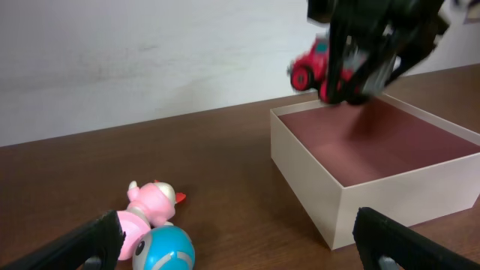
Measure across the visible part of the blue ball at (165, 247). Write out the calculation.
Real size ≈ 5.2 cm
Opposite edges: (136, 247), (193, 247)
Size in pixels = 193 - 136 = 57 px
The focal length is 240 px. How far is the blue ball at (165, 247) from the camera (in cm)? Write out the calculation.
Depth = focal length · real size / size in pixels = 240 · 5.2 / 57 = 21.9 cm
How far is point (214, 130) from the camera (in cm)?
53.5
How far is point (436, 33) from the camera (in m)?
0.22
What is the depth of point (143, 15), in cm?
50.7
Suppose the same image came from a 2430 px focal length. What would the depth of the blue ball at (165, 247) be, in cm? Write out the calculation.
Depth = focal length · real size / size in pixels = 2430 · 5.2 / 57 = 221.7 cm
